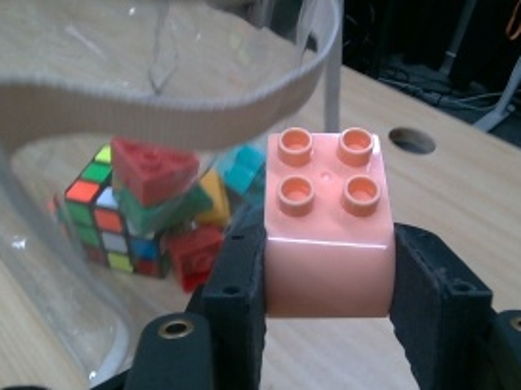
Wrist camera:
What's the 3D distance the salmon-pink four-stud brick at (329, 217) to the colour-cube puzzle at (101, 217)? Measure in cm. 18.6 cm
For my lab report, what is the width of the salmon-pink four-stud brick? Measure in cm. 2.7 cm
Which is nearer to the camera, would you say: the salmon-pink four-stud brick or the colour-cube puzzle? The salmon-pink four-stud brick
